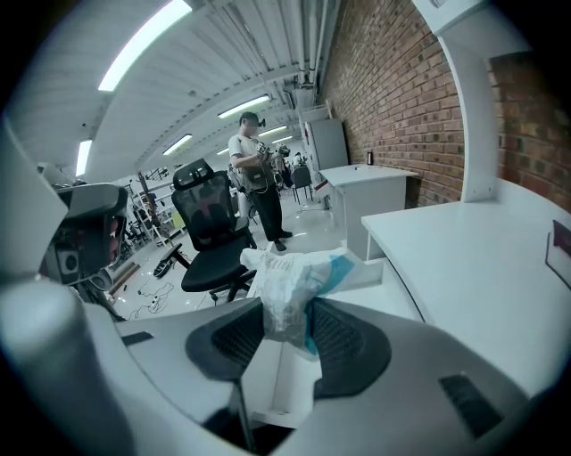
**Checking: how far is pixel (x=401, y=157) from my camera right now in feet? Round it. Leave out the unit.**
3

**In this picture, how far from the camera is pixel (x=335, y=150) in feet? Round it. Leave out the unit.**
6

**Give me the range from the camera to pixel (x=297, y=230). [feet] Round it. Leave out the unit.**
7

**How far does pixel (x=310, y=248) lie from the point of view of this shot in feet? Round it. Leave out the unit.**
5

**is pixel (x=172, y=305) closer than 9 feet to the camera
Write 1 for yes and 0 for no.**
1

**Please report the distance between the lens and pixel (x=325, y=114). [feet] Round it. Leave out the unit.**
7

